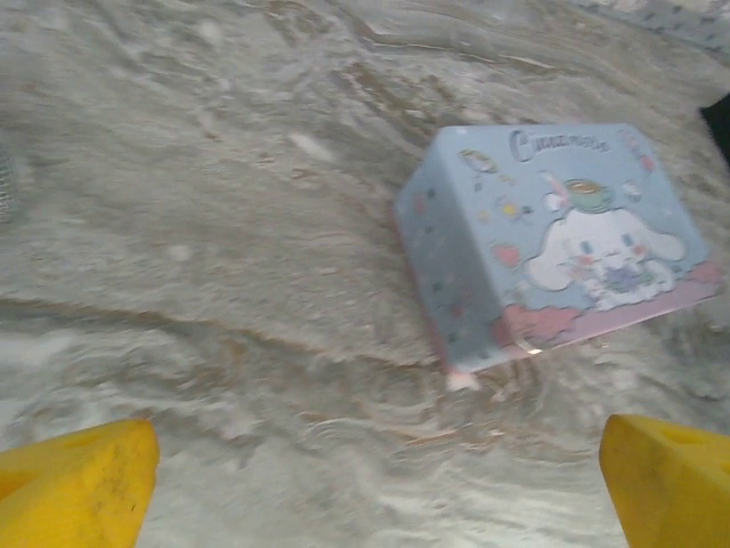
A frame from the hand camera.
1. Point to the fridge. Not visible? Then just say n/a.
n/a
2. Need the closer of point [324, 440] and point [273, 64] to the camera.
point [324, 440]
3. How far does the camera sit from point [566, 51] (centimetres)?
46.1 centimeters
4. depth from camera for the tin at [559, 240]
In centimetres, please. Not visible? Then just say n/a.
24.0 centimeters
